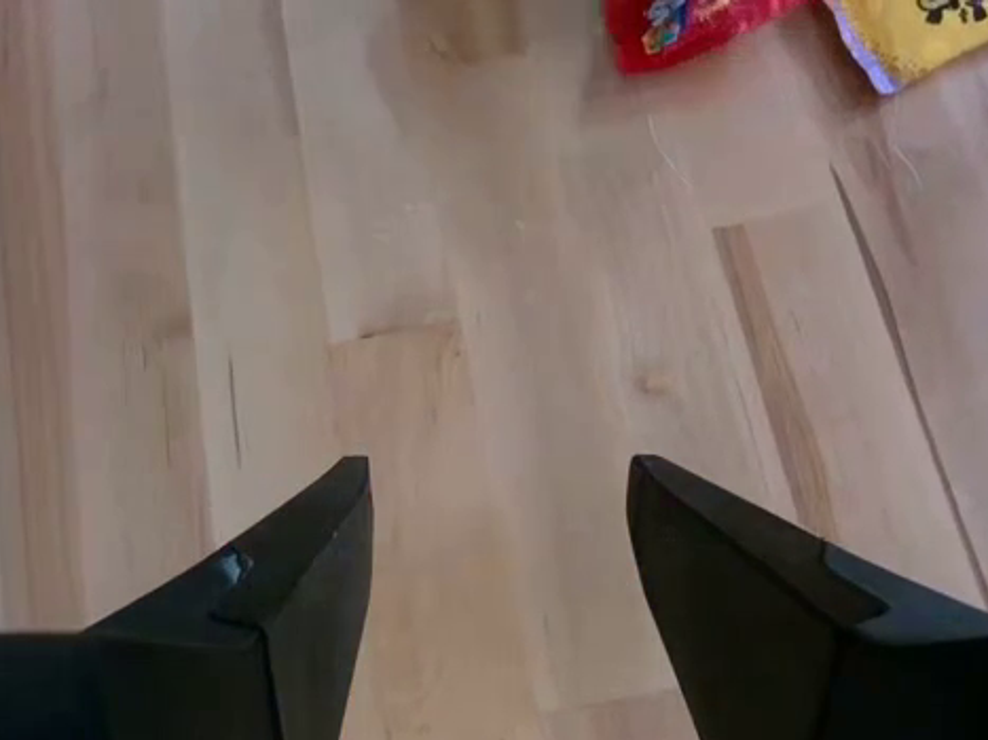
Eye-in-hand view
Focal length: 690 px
**Operator check: the crinkly red packet at x=665, y=30 left or right of TCP? Answer in JSON.**
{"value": "right"}

**Is the crinkly red packet at x=665, y=30 still farther away than 200 mm along the line the tool tip is pointing? Answer in JSON.**
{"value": false}

**how do i move the hand so it points straight at the yellow packet at x=906, y=34, left/right and up/down
Give it in mm. Answer in JSON. Positive means right and up.**
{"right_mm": 138, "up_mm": 83}

**Along the approach direction, how far is the yellow packet at x=906, y=34 past the fingertips, in mm? Answer in JSON.**
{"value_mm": 153}

**I'm the arm. In my wrist camera, how far is the crinkly red packet at x=665, y=30 above or below where I'm pointing, in mm? Answer in JSON. Positive means up.**
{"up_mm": 84}

